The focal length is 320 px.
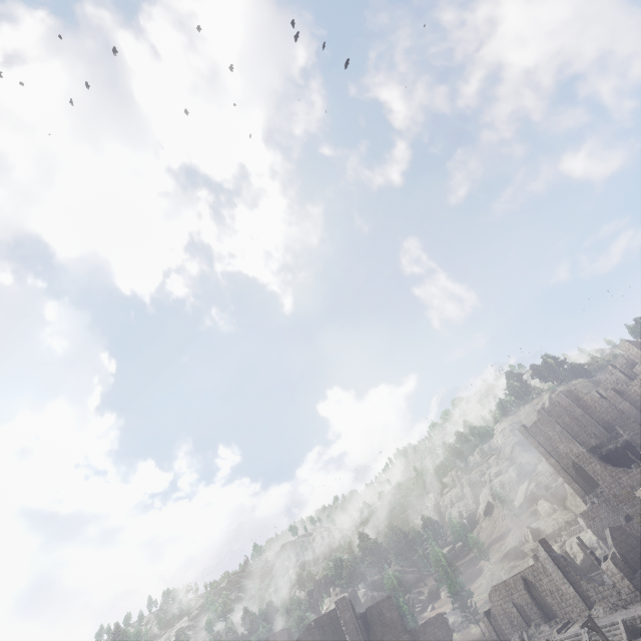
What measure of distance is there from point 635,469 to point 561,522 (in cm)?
4230

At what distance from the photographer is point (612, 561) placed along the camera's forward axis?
28.6 metres

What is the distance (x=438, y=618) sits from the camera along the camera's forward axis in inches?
1786

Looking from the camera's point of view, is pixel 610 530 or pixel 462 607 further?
pixel 462 607

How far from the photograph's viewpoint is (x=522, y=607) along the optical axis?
118 ft

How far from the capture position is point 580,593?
102 feet

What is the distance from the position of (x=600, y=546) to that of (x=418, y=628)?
30.9 metres

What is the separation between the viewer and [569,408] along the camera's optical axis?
48375mm

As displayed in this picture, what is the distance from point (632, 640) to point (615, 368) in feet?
127

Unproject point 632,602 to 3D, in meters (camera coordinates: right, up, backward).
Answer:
(26.65, -24.08, -27.38)

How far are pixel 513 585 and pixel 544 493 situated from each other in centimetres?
5474

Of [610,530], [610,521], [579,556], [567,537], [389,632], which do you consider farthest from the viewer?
[567,537]

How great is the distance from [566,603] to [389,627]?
81.2 ft

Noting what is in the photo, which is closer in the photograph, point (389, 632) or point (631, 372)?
point (389, 632)

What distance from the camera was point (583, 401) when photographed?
4709cm

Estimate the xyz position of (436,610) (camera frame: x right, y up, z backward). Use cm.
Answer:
(2653, -6649, -7350)

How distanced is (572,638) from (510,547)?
54.3 metres

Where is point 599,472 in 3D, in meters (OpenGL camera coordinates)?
(32.88, -17.89, -37.78)

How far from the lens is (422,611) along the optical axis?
77062mm

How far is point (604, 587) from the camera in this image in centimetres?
2931

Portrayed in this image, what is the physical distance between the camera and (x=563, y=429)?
161 feet

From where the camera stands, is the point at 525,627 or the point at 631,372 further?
the point at 631,372

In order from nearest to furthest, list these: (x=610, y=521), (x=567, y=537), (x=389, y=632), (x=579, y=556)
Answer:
1. (x=610, y=521)
2. (x=389, y=632)
3. (x=579, y=556)
4. (x=567, y=537)
